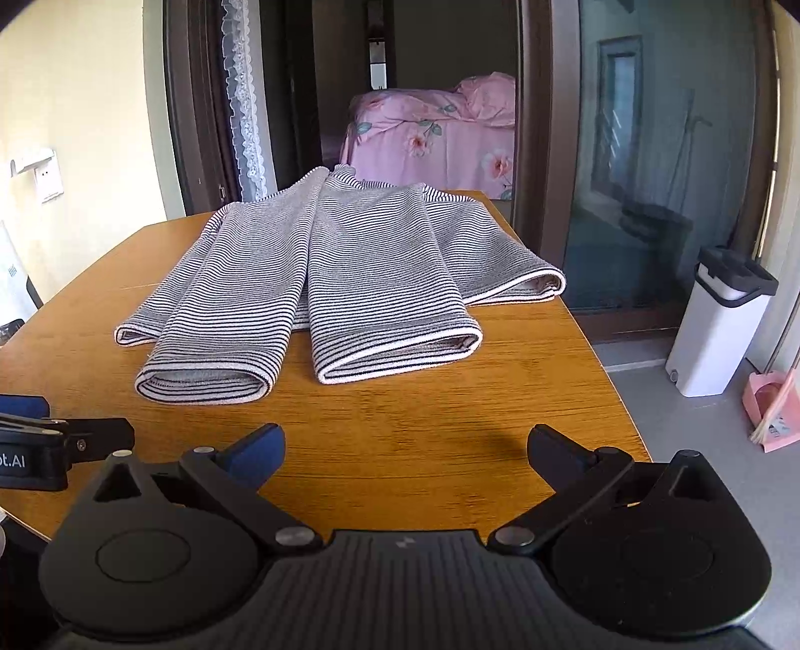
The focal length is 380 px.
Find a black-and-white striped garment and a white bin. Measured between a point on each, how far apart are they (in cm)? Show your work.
Black-and-white striped garment: pixel (387, 310), depth ≈ 22.3 cm
White bin: pixel (709, 346), depth ≈ 72.9 cm
Difference in the image plane ≈ 80.0 cm
Depth difference = 72.9 - 22.3 = 50.6 cm
Straight-line distance = √(difference in the image plane² + depth difference²) = √(80.0² + 50.6²) = 94.7 cm
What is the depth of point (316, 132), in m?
3.02
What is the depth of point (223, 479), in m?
0.07
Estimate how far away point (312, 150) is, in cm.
304.5
